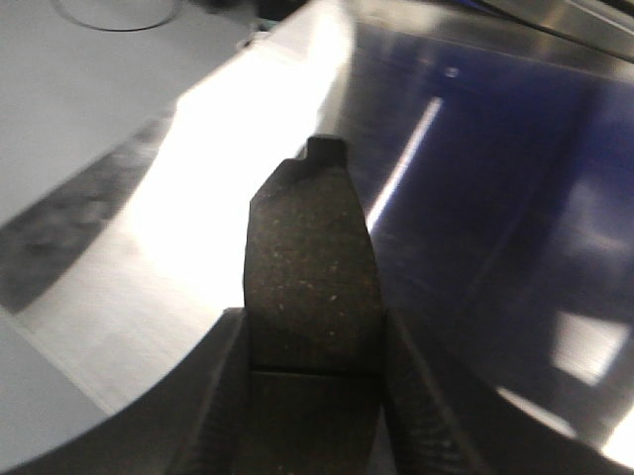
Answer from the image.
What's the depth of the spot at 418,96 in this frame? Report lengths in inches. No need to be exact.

Estimated at 19 inches.

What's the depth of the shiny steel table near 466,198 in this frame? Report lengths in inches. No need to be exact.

Estimated at 16 inches.

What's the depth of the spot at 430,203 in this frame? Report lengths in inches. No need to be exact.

Estimated at 15 inches.

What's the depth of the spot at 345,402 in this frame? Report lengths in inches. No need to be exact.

Estimated at 5 inches.

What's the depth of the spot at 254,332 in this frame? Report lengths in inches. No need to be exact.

Estimated at 5 inches.

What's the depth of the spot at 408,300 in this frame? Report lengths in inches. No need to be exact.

Estimated at 13 inches.

